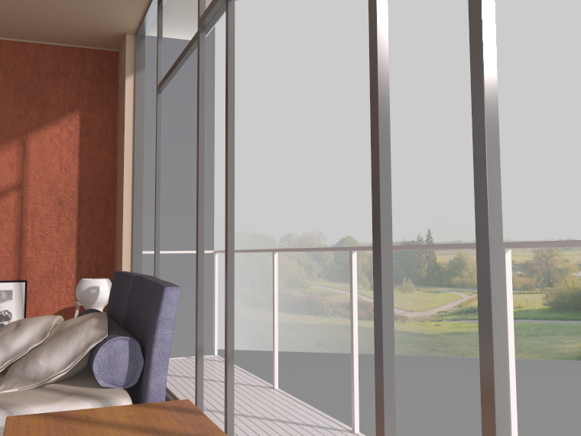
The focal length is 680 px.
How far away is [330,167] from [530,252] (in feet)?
23.5

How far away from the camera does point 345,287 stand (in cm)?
2306

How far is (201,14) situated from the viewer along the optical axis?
3.95 m

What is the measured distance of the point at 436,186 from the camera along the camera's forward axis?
2218cm

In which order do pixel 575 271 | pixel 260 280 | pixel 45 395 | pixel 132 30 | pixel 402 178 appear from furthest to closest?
pixel 260 280
pixel 402 178
pixel 575 271
pixel 132 30
pixel 45 395

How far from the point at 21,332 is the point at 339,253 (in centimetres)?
2047

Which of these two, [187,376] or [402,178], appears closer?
[187,376]

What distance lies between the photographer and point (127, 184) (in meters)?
6.43

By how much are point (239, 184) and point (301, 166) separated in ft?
7.94

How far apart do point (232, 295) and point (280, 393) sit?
5.38 feet

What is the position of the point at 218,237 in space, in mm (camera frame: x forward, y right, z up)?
(24698, -2598, -695)

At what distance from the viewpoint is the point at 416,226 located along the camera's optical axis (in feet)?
73.3

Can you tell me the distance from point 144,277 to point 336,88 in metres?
21.1

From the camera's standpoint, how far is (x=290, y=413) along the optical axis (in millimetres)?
4213

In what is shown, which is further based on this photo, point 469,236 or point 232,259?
point 469,236

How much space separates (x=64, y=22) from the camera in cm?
620

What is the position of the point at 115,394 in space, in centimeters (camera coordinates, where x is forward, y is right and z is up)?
(245, -61, -62)

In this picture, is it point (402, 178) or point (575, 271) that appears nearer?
point (575, 271)

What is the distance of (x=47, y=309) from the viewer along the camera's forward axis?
6687 millimetres

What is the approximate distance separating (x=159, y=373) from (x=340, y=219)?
20.8 meters

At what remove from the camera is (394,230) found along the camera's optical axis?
22571 mm

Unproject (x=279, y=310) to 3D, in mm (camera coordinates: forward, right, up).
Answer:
(23796, -375, -3222)

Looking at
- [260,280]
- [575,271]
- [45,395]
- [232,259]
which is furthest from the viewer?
[260,280]
